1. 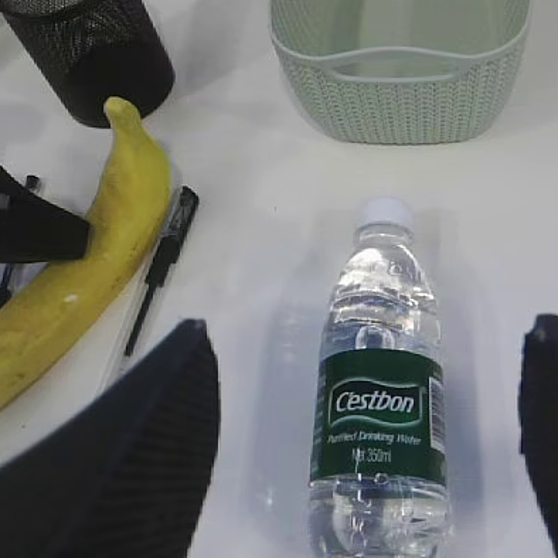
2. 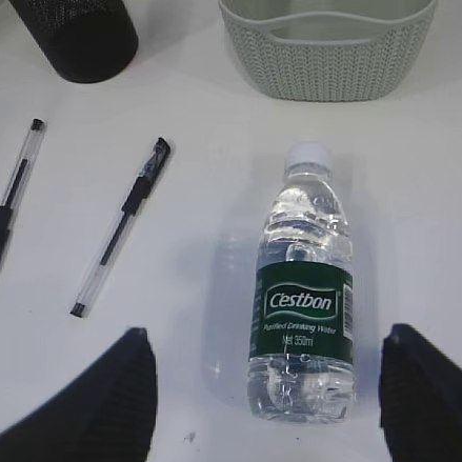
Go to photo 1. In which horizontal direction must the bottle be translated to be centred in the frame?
Left.

